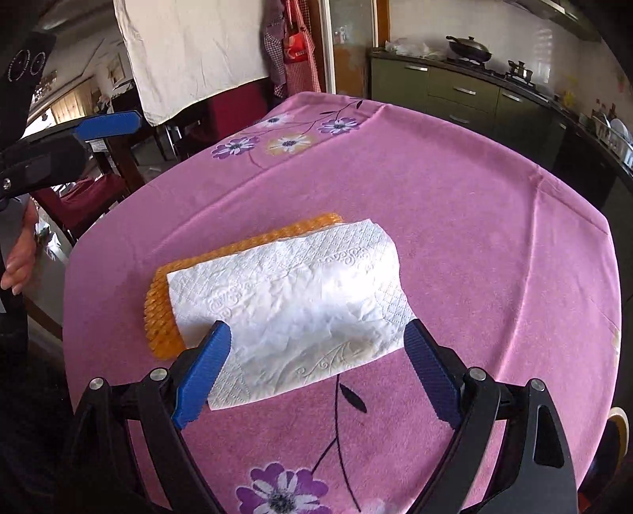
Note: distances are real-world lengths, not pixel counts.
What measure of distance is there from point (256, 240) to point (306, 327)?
67mm

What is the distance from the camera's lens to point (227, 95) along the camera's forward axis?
944 millimetres

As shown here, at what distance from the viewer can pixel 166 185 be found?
0.279 metres

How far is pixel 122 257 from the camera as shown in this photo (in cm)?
19.8

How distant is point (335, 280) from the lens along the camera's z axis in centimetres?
13.3

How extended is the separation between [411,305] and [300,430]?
0.322ft

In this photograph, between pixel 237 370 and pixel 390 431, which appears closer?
pixel 390 431

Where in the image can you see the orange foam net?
[162,316]

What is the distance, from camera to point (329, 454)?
93mm

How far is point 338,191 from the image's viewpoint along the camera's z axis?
0.222 meters

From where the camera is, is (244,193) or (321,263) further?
(244,193)

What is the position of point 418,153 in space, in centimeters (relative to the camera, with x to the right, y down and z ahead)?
(13.1, -13.4, 26.4)

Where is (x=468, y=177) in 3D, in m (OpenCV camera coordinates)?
(0.177, -0.095, 0.228)

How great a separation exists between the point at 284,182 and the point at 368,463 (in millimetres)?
244

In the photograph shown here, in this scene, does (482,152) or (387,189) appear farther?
(482,152)

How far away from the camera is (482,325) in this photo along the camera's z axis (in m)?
0.126

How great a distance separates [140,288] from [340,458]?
194 mm

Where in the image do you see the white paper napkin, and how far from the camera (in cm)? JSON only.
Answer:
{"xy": [293, 301], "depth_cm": 12.7}

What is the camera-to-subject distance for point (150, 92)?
56.3 cm

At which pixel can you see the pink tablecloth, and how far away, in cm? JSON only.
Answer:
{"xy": [455, 206], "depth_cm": 19.8}
